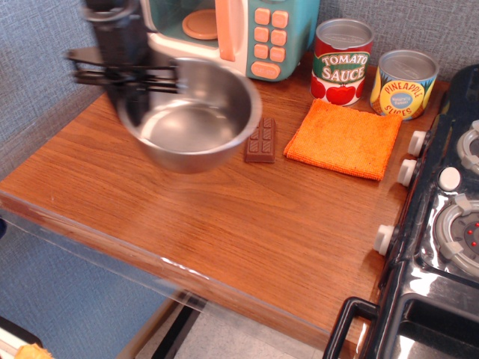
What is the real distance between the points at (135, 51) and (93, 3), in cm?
4.6
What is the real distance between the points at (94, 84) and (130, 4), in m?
0.086
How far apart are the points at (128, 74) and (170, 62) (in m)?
0.048
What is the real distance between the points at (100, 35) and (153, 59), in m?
0.044
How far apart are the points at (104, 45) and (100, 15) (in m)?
0.028
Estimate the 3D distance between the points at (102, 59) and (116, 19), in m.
0.055
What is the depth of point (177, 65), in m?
0.362
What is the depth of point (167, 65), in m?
0.363
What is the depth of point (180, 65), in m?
0.362
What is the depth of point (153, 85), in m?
0.382
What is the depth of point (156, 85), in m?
0.382
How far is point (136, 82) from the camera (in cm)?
38.5
